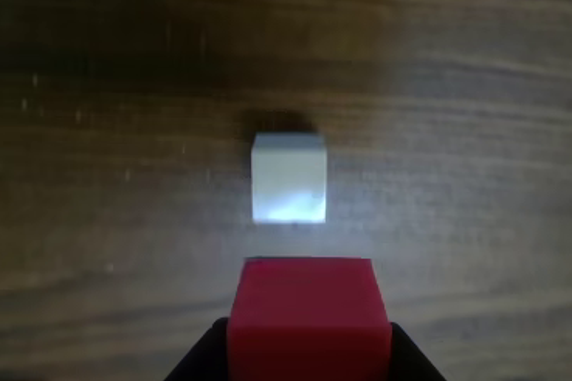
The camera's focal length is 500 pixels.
To grasp the white cube at 287,177, the gripper must open about 2.6 cm.
Of the white cube at 287,177 and the red cube at 310,313, the more remote from the camera is the white cube.
